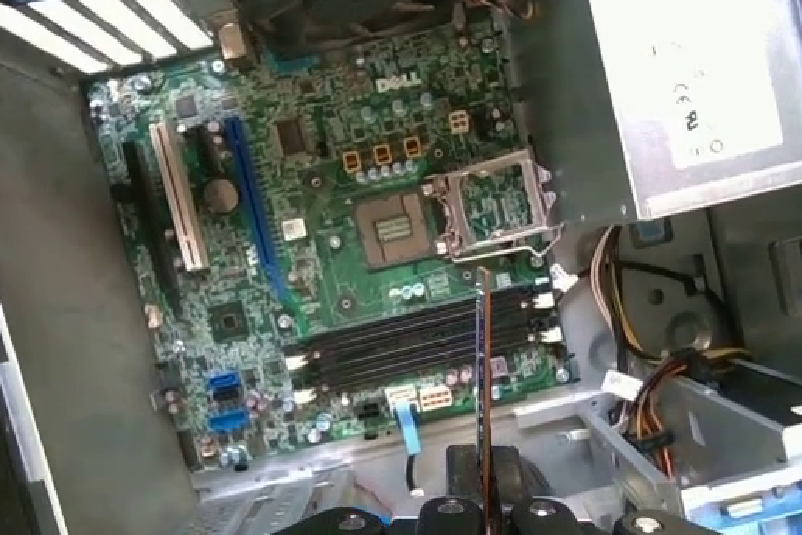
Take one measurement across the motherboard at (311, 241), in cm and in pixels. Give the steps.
Actual span ≈ 24.8 cm
Opposite edges: (137, 281), (547, 189)
Span in the image = √((547 - 137)² + (281 - 189)²) = 420 px
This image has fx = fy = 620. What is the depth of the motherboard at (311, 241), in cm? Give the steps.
Depth = focal length × actual span / span in the image = 620 × 24.8 / 420 = 36.6 cm
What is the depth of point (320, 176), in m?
0.37
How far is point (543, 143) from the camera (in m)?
0.35
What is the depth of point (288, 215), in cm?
36.8
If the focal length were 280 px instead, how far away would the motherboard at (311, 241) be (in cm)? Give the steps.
Depth = focal length × actual span / span in the image = 280 × 24.8 / 420 = 16.5 cm
